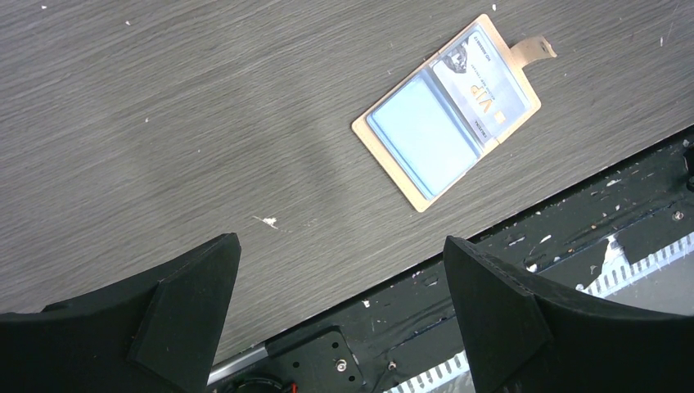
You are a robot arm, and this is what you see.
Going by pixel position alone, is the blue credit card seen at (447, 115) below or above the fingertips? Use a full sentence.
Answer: In the picture, the blue credit card seen at (447, 115) is above the fingertips.
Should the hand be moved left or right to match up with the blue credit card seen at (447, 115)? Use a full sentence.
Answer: In this image, the blue credit card seen at (447, 115) sits on the gripper's right.
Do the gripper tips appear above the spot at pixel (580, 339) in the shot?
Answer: Yes.
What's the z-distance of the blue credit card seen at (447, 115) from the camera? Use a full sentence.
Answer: The z-distance from the camera to the blue credit card seen at (447, 115) is 0.313 m.
